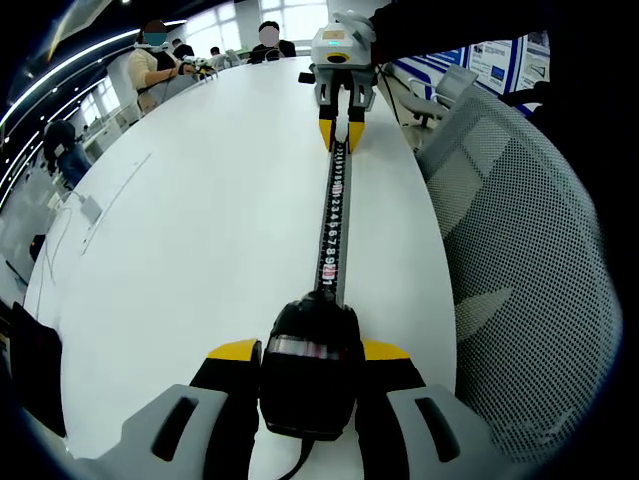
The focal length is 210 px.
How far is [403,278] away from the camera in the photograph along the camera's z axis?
0.596ft

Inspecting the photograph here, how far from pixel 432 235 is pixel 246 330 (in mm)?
209

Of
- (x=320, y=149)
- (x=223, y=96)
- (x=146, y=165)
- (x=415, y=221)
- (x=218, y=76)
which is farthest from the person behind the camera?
(x=218, y=76)

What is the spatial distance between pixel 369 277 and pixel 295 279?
2.66 inches

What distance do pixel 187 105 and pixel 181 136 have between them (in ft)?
1.399

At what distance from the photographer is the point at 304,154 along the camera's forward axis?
299 mm

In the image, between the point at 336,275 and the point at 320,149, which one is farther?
the point at 320,149

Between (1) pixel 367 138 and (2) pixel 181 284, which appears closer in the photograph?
(2) pixel 181 284

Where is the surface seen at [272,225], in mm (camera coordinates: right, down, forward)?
(-46, -20, 224)

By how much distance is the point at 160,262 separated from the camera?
0.205 metres

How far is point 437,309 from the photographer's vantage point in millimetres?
162

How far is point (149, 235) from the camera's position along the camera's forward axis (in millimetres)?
230

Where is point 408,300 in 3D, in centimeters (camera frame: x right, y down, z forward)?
(8.3, 4.9, 17.0)

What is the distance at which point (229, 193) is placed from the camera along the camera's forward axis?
0.259 meters

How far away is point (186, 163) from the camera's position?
1.058 feet

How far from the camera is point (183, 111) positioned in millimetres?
578

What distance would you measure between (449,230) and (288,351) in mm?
241

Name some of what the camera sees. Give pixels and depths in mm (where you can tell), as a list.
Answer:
- grey mesh chair (529, 260)
- blade (334, 219): 218 mm
- black case (312, 367): 80 mm
